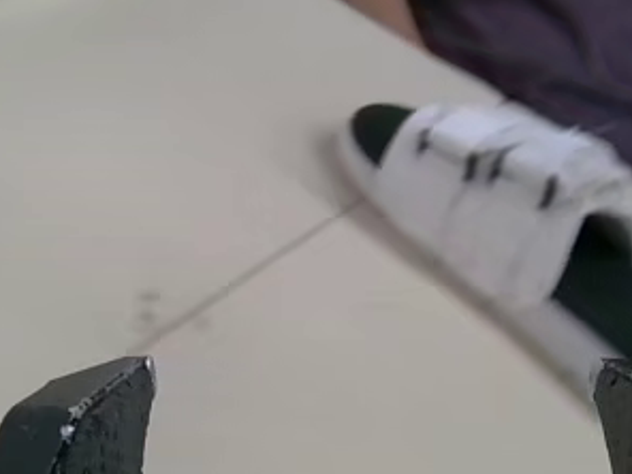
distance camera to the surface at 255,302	13.7 inches
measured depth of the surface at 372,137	17.2 inches
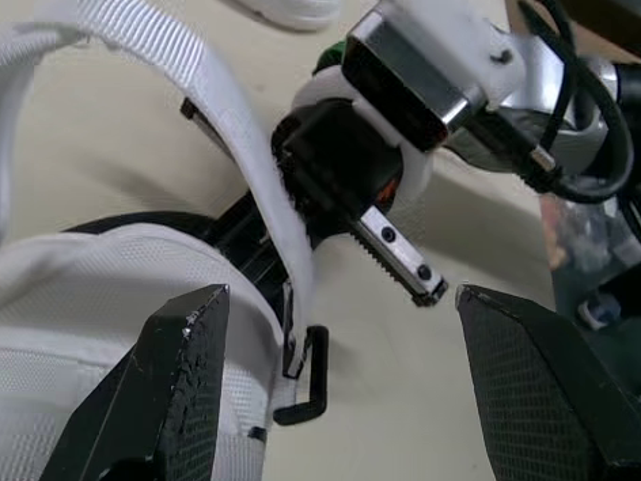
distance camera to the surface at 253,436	4.6 inches
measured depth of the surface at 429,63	5.9 inches
